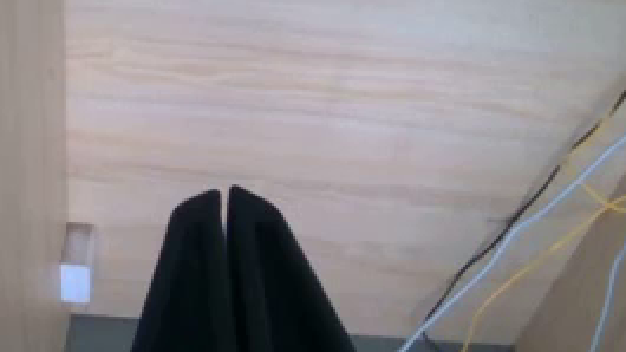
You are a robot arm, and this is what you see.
Operator: The surface at [532, 244] — depth?
Robot: Depth: 1.206 m.
Operator: How far back from the lens is the surface at [298, 81]?
Robot: Its depth is about 0.979 m.
Operator: which one closer to camera, the surface at [487, 67] or the surface at [412, 261]?
Robot: The surface at [487, 67], I think.
Operator: what depth is the surface at [119, 95] at
Robot: Roughly 0.955 m from the viewpoint.
Operator: Guess how far the surface at [400, 187] is from the lens.
Robot: About 1.115 m.
Operator: Depth estimate for the surface at [582, 41], please.
Robot: I'd estimate 0.997 m.
Operator: Tell me the distance between the surface at [400, 187] and the surface at [412, 261].
Robot: roughly 0.152 m
Operator: How far off is the surface at [532, 244] from the surface at [119, 95]?
Robot: It comes to 0.634 m.
